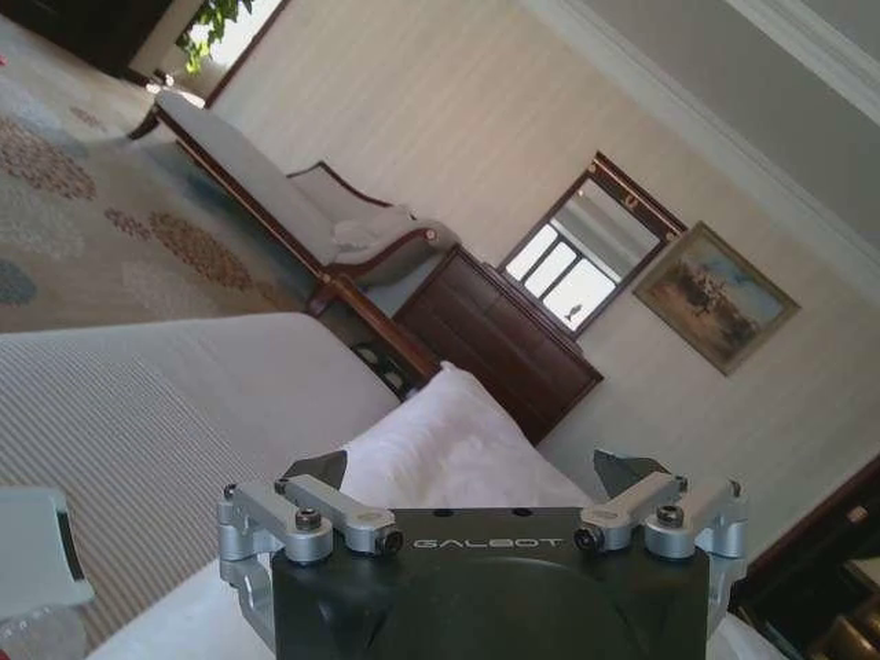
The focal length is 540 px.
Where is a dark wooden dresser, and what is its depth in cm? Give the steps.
Position in the image: (475, 322)
Edges: (427, 279), (570, 408)
Apparent span = √((570 − 427)² + (408 − 279)²) = 193 px
Actual span ≈ 112.0 cm
Distance from the camera = focal length × actual span ÷ apparent span = 540 × 112.0 ÷ 193 = 313.4 cm
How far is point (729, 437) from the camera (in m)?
3.41
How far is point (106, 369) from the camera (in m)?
0.82
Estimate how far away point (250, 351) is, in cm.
121.6
